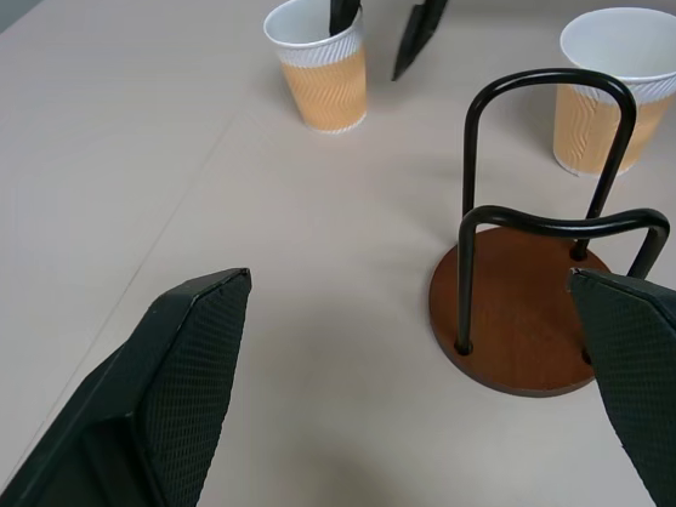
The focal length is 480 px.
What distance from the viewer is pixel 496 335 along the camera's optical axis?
0.255m

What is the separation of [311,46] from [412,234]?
0.476ft

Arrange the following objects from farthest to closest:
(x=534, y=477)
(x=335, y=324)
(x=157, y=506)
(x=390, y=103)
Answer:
(x=390, y=103) > (x=335, y=324) > (x=534, y=477) > (x=157, y=506)

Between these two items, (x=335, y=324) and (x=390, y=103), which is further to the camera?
(x=390, y=103)

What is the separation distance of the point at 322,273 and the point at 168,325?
0.771ft

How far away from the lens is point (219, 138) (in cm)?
41.2

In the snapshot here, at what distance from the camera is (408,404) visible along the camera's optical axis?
0.821 ft

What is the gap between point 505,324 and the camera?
0.847ft

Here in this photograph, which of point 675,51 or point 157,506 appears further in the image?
point 675,51

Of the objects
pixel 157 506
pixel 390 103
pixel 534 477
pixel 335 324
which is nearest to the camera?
pixel 157 506

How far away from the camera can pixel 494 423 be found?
0.779 ft

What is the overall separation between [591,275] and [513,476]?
0.539ft

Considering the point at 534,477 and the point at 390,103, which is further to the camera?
the point at 390,103

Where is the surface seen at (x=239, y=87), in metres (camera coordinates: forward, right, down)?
(0.451, -0.092, -0.156)

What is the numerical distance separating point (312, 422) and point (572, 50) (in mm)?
272

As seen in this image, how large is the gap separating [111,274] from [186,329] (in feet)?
0.980

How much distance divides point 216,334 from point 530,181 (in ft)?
0.959

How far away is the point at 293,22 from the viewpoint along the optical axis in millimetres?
361

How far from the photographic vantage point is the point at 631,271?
18.3 cm

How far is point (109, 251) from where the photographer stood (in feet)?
1.153

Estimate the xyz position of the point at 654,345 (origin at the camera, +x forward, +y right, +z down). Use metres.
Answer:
(0.073, 0.050, 0.015)

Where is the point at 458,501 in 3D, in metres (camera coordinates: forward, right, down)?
(0.221, 0.056, 0.116)

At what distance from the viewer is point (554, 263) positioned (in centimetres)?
27.5
